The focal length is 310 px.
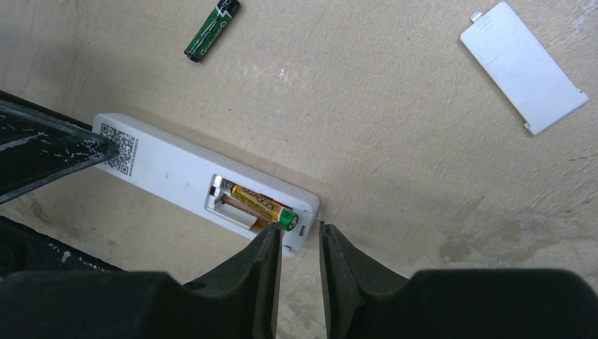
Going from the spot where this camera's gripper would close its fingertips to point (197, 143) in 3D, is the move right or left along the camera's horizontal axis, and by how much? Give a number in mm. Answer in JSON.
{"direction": "left", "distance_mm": 67}

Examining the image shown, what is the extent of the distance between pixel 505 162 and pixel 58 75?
0.957 feet

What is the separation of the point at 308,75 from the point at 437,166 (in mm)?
87

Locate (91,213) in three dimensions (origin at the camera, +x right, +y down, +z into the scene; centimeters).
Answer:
(-16.3, 3.0, 23.1)

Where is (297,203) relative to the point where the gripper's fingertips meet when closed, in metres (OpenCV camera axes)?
(-0.002, -0.010, 0.018)

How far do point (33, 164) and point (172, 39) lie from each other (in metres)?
0.103

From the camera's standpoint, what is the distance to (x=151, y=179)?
186 mm

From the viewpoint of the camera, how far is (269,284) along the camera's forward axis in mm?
98

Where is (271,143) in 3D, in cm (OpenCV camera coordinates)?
(-2.0, -1.8, 18.5)

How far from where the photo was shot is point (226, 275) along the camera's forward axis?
3.17 inches

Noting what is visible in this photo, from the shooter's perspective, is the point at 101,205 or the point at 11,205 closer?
the point at 101,205

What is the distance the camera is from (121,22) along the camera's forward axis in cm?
19.5

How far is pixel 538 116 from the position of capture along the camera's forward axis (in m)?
0.146

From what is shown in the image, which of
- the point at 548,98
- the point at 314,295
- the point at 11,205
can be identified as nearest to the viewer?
the point at 548,98

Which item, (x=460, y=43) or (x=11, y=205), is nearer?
(x=460, y=43)

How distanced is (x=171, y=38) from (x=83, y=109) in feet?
0.287

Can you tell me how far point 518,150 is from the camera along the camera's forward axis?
0.503 ft

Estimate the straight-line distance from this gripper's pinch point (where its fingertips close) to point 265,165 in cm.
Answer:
5.6

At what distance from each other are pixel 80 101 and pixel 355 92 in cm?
19.3

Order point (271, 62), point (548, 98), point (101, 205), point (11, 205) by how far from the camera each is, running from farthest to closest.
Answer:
point (11, 205)
point (101, 205)
point (271, 62)
point (548, 98)

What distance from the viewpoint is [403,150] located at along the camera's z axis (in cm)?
16.7

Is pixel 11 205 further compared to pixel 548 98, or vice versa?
pixel 11 205

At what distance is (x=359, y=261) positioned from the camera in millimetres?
92

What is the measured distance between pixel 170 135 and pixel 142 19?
0.075 metres

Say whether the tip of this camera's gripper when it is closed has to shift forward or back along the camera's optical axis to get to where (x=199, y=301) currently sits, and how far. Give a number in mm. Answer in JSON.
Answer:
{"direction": "back", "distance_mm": 105}

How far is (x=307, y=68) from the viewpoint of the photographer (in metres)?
0.172

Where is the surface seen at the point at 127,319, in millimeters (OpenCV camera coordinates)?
(-18, 15, 30)
